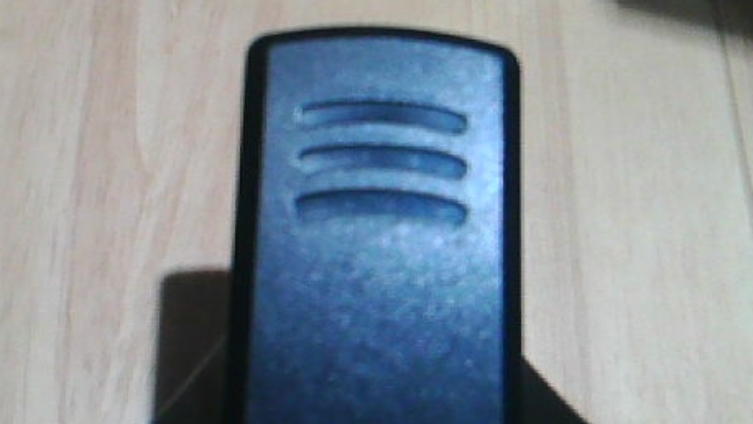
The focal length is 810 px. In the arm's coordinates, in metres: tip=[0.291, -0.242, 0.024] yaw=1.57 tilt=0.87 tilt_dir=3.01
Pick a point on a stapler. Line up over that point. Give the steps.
Stapler: at (375, 318)
Where the gripper would land: (363, 386)
Offset right in the picture ≈ -0.007 m
Offset up in the picture ≈ -0.005 m (measured in the arm's xy plane; from this camera angle, the point appears above the landing spot)
Picture right, in the arm's axes = (cos(yaw), sin(yaw)) = (cos(1.57), sin(1.57)) = (0.001, 1.000)
Picture up, in the arm's axes = (-sin(yaw), cos(yaw)) = (-1.000, 0.001)
Move = offset right × picture right + offset up × picture up = -0.007 × (0.001, 1.000) + (-0.005) × (-1.000, 0.001) = (0.005, -0.007) m
Goal = tip + move = (0.291, -0.242) + (0.005, -0.007) = (0.296, -0.249) m
Distance to move = √(0.005² + (-0.007)²) = 0.009 m
Lined up already (within 0.02 m)? 0.009 < 0.02, so yes
